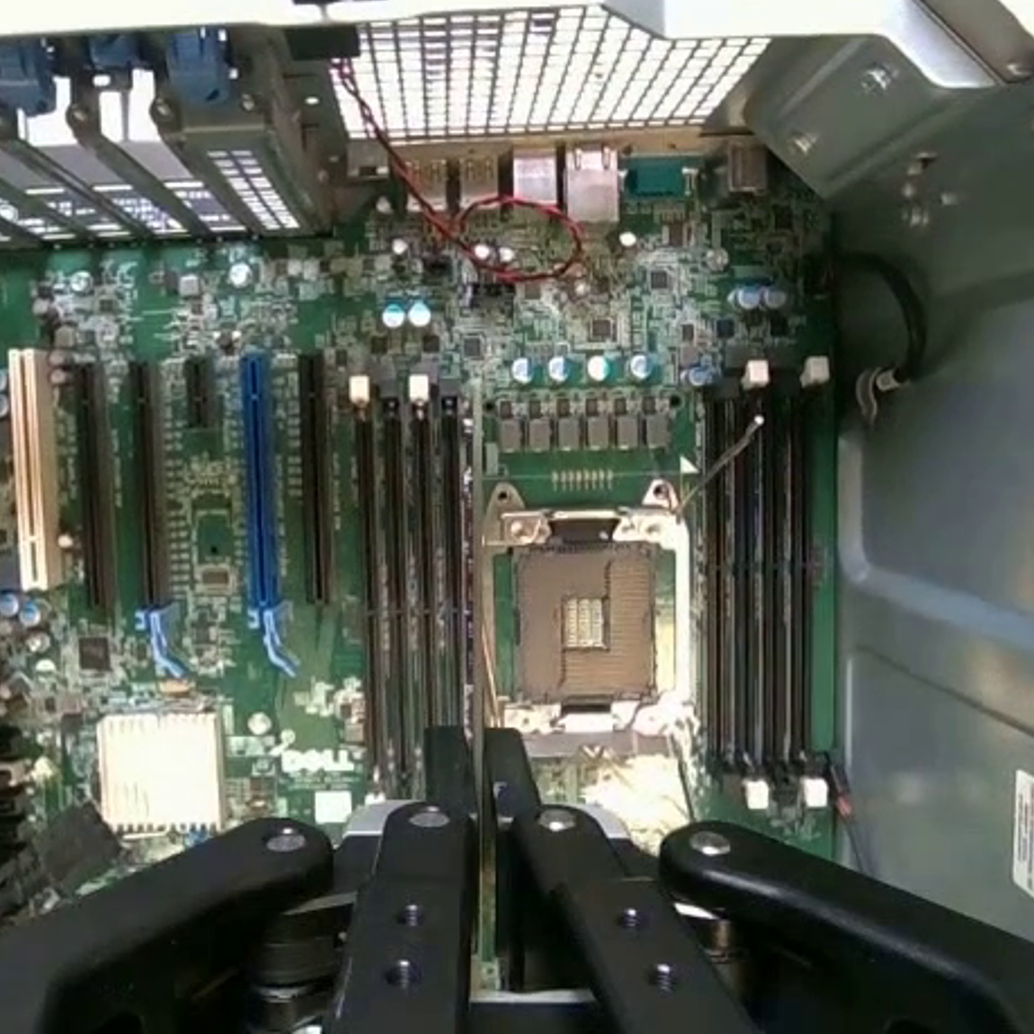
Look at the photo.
Q: Width across the processor chip @ x=582, y=600, please.
a. 48 mm
b. 82 mm
A: a
